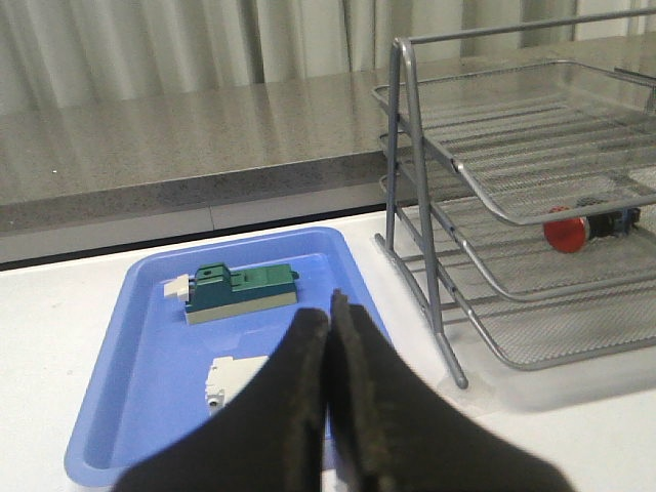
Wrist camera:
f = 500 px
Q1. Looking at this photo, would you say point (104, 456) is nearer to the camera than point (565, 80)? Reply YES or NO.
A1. YES

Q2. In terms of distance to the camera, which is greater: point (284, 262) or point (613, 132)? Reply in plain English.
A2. Point (284, 262) is deeper.

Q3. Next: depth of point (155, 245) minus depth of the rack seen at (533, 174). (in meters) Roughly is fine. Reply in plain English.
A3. Something like 0.28 metres.

